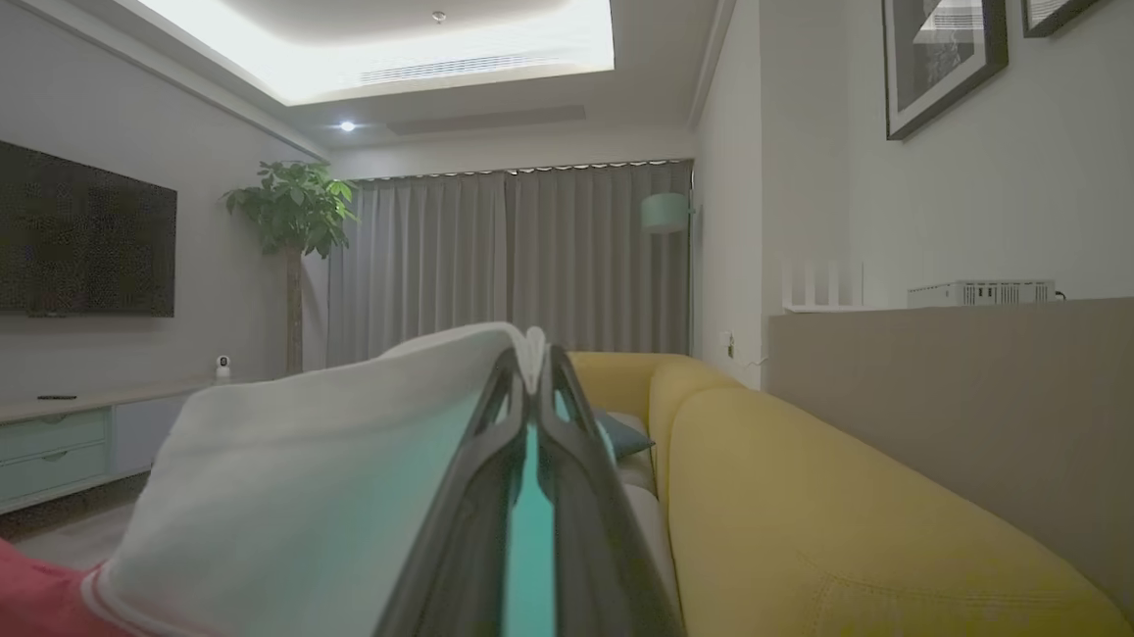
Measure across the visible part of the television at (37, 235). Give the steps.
Actual span ≈ 73.3 cm
Edge pixels: (37, 317), (38, 151)
Apparent span = √((38 − 37)² + (317 − 151)²) = 166 px
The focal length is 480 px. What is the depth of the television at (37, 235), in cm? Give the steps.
Distance = focal length × actual span / apparent span = 480 × 73.3 / 166 = 212.0 cm
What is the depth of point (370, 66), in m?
3.28
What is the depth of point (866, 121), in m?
1.47
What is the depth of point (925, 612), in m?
0.37
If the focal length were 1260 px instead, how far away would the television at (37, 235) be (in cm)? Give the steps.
Distance = focal length × actual span / apparent span = 1260 × 73.3 / 166 = 556.4 cm
